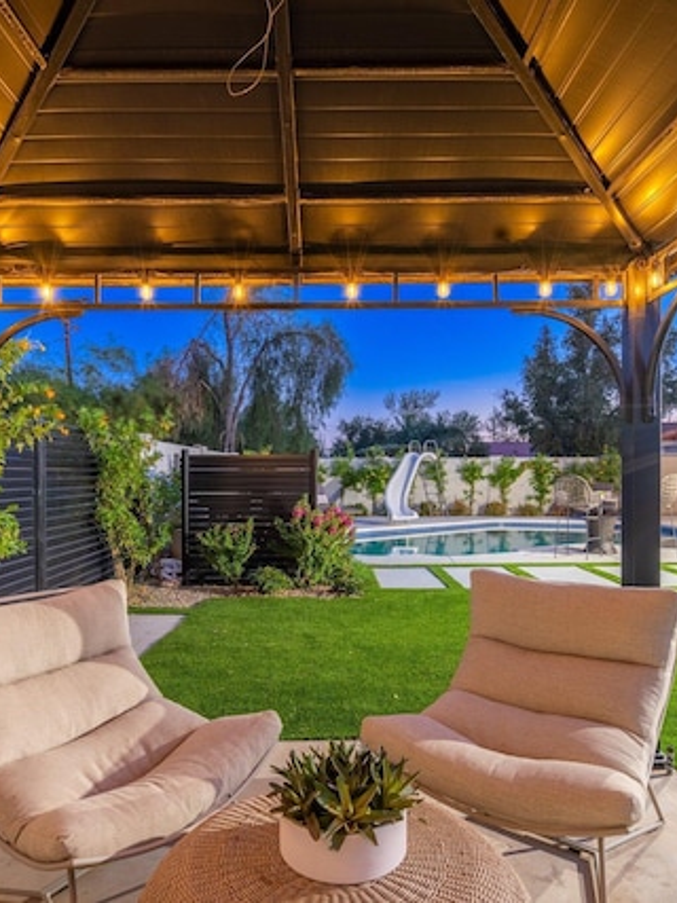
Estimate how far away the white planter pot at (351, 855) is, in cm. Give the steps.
Endpoints: (278, 850), (407, 852)
True size: about 29.5 cm
Size in pixels = sqrt((407 - 278)^2 + (852 - 850)^2) = 129 px
Focal length: about 670 px
Depth = focal length * true size / size in pixels = 670 * 29.5 / 129 = 153.2 cm
